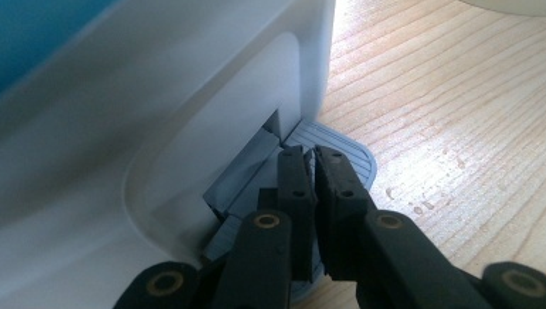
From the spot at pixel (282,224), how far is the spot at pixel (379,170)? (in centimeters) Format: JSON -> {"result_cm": 7.1}
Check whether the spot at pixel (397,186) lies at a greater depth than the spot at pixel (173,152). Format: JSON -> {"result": true}
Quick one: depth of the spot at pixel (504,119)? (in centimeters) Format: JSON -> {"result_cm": 13.3}
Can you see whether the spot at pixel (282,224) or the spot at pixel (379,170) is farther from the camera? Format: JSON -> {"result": "spot at pixel (379,170)"}
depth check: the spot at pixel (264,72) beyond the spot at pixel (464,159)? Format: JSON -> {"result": false}
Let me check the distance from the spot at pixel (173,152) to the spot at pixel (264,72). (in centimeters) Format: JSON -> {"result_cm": 3.0}
